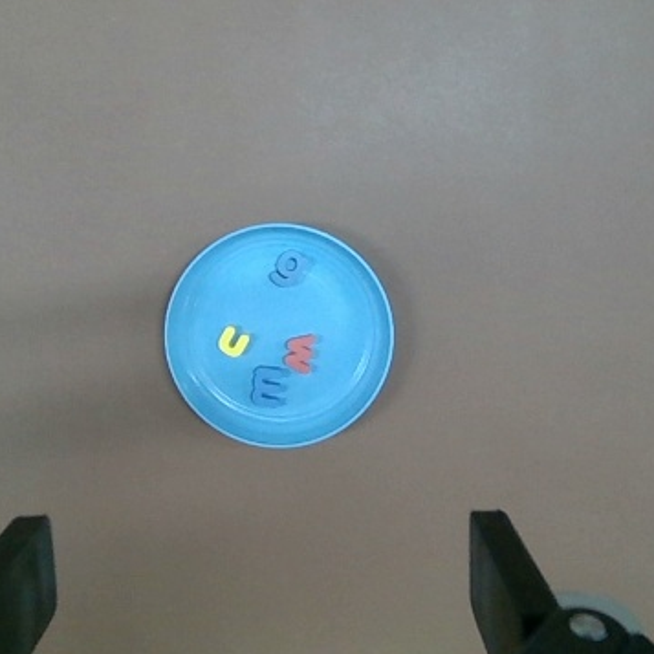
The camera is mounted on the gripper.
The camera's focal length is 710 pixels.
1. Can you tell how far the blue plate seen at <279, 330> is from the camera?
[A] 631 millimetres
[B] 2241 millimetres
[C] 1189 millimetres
A
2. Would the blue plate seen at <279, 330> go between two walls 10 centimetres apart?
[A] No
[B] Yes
A
